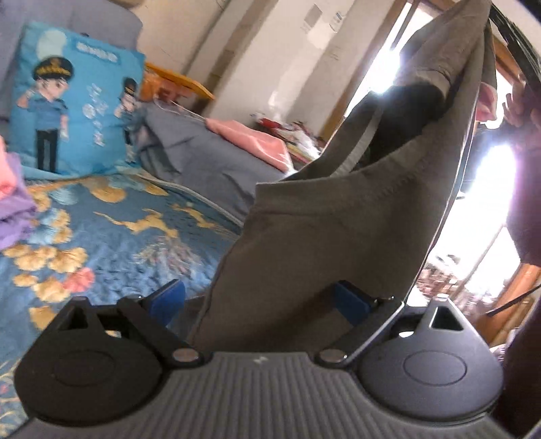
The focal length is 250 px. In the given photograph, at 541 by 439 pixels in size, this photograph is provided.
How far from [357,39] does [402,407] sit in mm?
1768

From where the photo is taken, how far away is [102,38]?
1.508 ft

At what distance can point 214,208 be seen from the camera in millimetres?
682

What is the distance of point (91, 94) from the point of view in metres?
0.435

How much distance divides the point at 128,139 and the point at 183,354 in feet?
2.312

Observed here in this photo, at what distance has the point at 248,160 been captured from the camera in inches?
26.27

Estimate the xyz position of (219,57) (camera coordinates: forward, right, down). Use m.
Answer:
(0.891, -0.169, -0.676)

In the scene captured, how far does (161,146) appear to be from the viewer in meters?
0.647

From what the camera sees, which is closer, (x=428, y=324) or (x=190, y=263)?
(x=428, y=324)

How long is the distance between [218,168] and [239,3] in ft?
2.832

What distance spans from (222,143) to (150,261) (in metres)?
0.430

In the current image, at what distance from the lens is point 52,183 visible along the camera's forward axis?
37.4cm

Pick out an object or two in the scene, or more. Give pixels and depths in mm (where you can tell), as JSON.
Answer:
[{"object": "bed", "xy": [101, 236], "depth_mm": 351}, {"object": "bright window", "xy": [490, 168]}, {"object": "grey garment", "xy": [338, 220]}, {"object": "cartoon cushion", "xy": [74, 101], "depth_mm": 393}]

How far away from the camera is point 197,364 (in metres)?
0.055

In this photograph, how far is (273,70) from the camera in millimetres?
1060

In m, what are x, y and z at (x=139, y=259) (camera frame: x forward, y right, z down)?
(0.358, -0.188, 0.061)

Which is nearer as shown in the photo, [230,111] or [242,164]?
[242,164]
